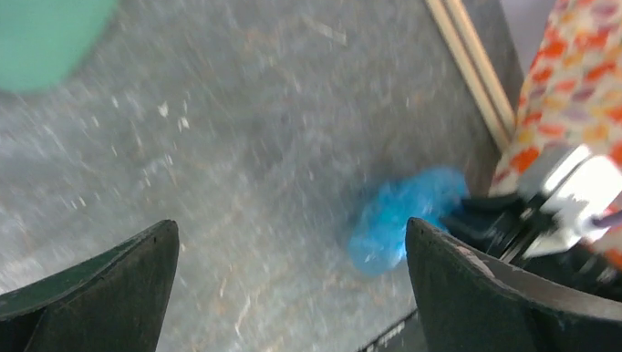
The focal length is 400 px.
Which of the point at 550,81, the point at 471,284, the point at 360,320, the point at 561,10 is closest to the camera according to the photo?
the point at 471,284

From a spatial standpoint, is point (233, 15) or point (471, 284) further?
point (233, 15)

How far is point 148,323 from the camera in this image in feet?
0.375

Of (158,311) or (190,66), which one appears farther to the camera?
(190,66)

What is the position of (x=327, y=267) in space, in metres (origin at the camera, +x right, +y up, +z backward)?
(0.020, -0.111, -0.480)

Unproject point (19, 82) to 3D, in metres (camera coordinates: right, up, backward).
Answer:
(-0.260, 0.084, -0.339)

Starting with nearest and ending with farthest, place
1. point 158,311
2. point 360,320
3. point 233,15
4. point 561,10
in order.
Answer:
point 158,311 < point 233,15 < point 360,320 < point 561,10

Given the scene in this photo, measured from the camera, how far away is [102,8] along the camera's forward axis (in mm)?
376

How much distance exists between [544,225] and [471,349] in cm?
23.3

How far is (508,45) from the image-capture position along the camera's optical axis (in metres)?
0.686

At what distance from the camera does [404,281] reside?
537 millimetres

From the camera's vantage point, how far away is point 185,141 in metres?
0.407

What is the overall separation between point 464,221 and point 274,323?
23.4 cm

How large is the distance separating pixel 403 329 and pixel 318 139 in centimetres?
27.8

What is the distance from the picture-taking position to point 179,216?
0.399m

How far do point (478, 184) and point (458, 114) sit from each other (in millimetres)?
114

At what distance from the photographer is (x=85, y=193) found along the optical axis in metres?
0.358

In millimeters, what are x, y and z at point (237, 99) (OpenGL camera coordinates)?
(-83, 85, -439)

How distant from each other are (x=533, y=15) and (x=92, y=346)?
2.577 ft

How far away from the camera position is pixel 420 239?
0.430ft

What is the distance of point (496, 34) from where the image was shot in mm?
673

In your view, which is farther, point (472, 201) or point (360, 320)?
point (360, 320)

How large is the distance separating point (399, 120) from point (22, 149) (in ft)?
1.437
